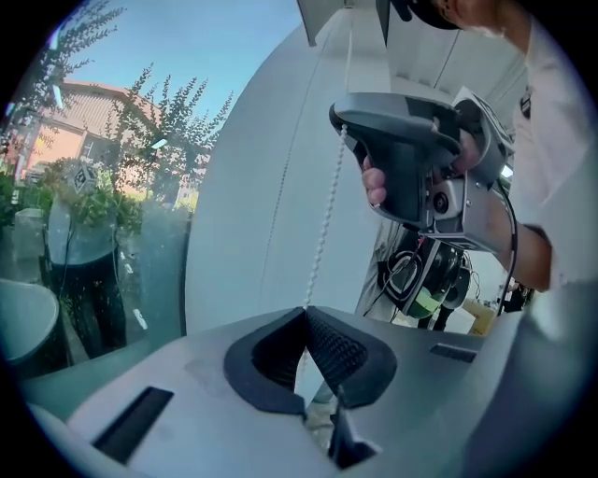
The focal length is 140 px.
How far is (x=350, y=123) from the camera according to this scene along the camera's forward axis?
94 mm

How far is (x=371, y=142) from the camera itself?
10.5 centimetres

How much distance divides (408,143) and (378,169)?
1.48 inches

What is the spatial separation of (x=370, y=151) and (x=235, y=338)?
172 mm

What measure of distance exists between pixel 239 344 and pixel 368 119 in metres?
0.169

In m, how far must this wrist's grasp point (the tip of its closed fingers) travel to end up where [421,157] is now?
0.168

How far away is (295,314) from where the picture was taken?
9.4 centimetres

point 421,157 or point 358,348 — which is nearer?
point 358,348

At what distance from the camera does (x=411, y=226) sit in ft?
0.399

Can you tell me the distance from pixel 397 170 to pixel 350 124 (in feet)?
0.192

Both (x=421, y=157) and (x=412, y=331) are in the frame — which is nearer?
(x=412, y=331)

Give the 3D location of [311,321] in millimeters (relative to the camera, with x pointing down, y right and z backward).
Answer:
(58, 8, -91)

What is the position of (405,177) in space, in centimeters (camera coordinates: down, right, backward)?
(-5.7, 9.6, -10.6)

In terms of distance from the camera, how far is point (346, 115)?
0.292ft

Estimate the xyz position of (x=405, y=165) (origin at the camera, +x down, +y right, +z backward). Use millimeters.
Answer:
(-68, 95, -103)

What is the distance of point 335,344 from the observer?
69mm

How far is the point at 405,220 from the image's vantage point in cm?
11.6

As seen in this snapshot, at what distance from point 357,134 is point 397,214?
81mm

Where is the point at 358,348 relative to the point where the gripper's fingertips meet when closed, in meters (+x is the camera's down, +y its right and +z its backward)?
(0.000, 0.020, 0.054)

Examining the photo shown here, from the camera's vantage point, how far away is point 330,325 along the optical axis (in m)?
0.074

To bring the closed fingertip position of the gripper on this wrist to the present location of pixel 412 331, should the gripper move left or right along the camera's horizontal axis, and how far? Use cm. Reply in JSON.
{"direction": "right", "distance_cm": 5.0}

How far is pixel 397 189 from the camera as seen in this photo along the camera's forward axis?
0.364 ft

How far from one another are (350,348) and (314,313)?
37 mm
